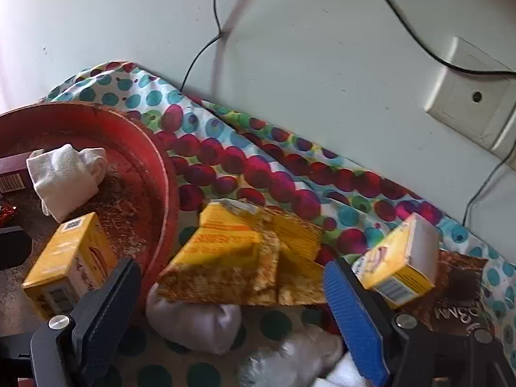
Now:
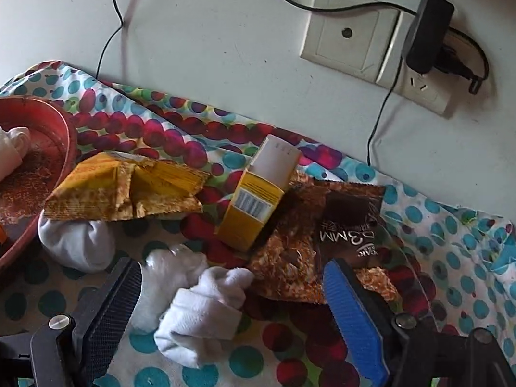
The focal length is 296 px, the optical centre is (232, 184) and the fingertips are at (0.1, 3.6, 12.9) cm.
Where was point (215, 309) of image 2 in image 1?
out of view
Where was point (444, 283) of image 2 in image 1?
[510, 347]
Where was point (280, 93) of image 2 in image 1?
[394, 143]
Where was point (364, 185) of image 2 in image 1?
[470, 257]
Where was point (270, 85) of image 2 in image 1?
[387, 134]
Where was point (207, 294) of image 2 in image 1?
out of view
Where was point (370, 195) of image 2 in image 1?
[473, 268]
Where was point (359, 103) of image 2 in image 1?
[470, 167]
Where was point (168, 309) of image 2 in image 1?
out of view
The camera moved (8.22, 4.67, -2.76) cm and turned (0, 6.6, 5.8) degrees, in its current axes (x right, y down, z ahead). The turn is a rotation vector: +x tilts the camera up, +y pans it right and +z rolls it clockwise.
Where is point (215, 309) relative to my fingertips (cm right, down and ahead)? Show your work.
In image 1: out of view, so can't triangulate
Estimated depth ~ 16.2 cm
Right of the camera ~ -1.0 cm
Down from the camera ~ 7.3 cm
From the fingertips = (right, down, depth) - fingertips = (-1.0, 7.3, 16.2) - (0.1, 3.6, 12.9) = (-1.1, 3.7, 3.3) cm
Between the fingers? no
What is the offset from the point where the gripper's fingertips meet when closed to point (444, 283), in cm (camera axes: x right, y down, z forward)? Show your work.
In image 1: (510, 347)
Lens distortion: too large to triangulate
Estimated depth ~ 24.1 cm
Right of the camera ~ 22.4 cm
Down from the camera ~ 10.5 cm
From the fingertips = (right, down, depth) - fingertips = (22.4, 10.5, 24.1) - (0.1, 3.6, 12.9) = (22.3, 6.9, 11.2) cm
Between the fingers? no
